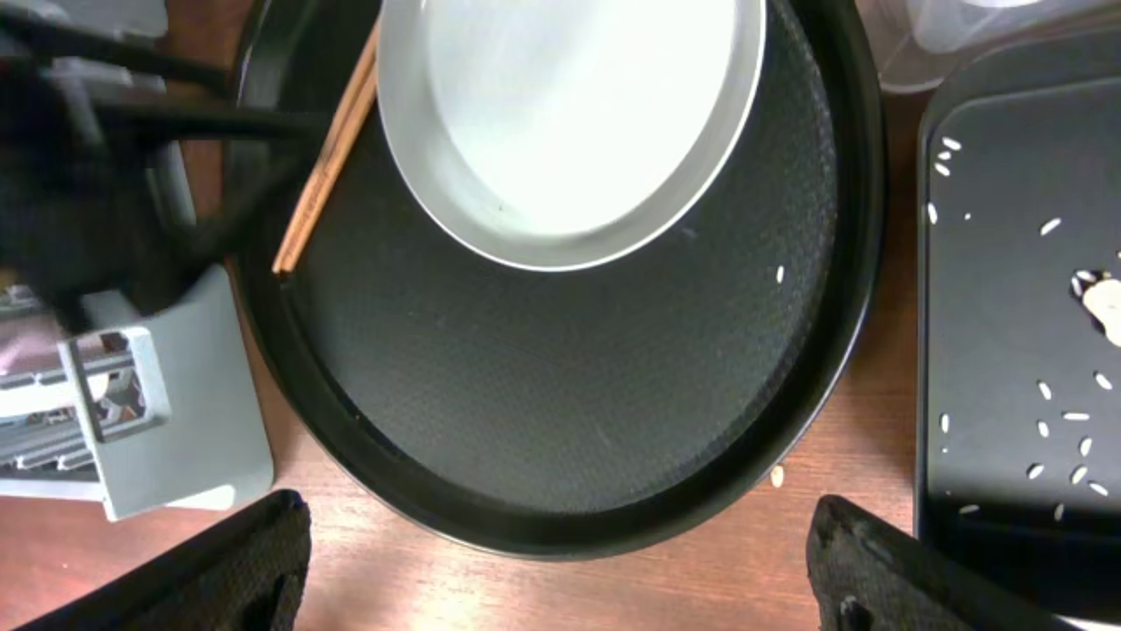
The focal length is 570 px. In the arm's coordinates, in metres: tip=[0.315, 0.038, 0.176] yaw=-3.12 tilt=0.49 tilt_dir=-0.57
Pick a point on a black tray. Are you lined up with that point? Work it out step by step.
Black tray: pixel (359, 347)
Where the gripper would land: (721, 330)
Offset right in the picture ≈ -0.220 m
Offset up in the picture ≈ -0.030 m
Picture right, in the arm's axes = (cos(yaw), sin(yaw)) = (cos(-3.12), sin(-3.12)) = (-1.000, -0.022)
Picture up, in the arm's axes = (-sin(yaw), cos(yaw)) = (0.022, -1.000)
Move = offset right · picture right + offset up · picture up = -0.220 · (-1.000, -0.022) + (-0.030) · (0.022, -1.000) = (0.219, 0.035) m
Goal = tip + move = (0.315, 0.038) + (0.219, 0.035) = (0.534, 0.073) m
Length of the move = √(0.219² + 0.035²) = 0.222 m
Lined up (within 0.02 m)? 0.222 ≥ 0.02, so no
